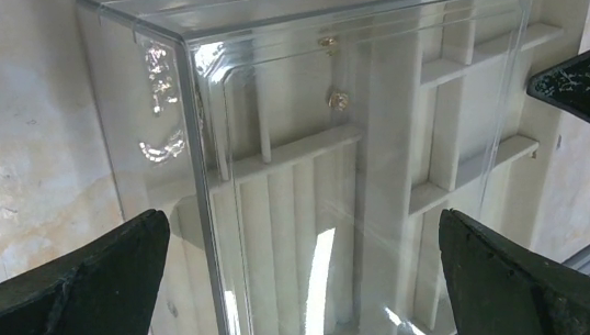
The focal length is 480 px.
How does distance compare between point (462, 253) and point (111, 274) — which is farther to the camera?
point (462, 253)

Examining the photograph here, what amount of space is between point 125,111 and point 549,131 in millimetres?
253

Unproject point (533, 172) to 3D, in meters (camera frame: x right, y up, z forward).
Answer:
(0.161, -0.004, 0.315)

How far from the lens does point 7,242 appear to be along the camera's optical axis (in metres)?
0.20

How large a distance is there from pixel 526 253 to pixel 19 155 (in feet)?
0.60

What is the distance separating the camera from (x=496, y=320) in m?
0.11

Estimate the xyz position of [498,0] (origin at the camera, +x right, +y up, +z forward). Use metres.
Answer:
(0.108, 0.089, 0.248)

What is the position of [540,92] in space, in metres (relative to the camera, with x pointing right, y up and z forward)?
(0.147, 0.045, 0.280)

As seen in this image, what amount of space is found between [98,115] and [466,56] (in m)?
0.18

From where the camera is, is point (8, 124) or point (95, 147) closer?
point (8, 124)

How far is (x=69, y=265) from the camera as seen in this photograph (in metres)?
0.10

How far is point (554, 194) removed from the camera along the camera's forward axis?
0.51 meters

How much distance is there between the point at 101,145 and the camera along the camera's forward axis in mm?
206

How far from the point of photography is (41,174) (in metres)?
0.20

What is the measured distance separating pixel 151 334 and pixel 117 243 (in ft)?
0.55

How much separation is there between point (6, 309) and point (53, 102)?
13.3cm

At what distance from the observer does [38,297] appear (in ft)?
0.27

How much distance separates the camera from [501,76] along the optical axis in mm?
266

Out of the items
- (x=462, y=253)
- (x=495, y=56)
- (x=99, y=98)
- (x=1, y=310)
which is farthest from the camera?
(x=495, y=56)

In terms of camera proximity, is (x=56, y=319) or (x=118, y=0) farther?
(x=118, y=0)

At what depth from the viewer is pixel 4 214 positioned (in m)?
0.19

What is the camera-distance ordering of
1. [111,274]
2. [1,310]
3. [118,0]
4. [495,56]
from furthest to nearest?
[495,56]
[118,0]
[111,274]
[1,310]

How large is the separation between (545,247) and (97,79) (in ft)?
1.74
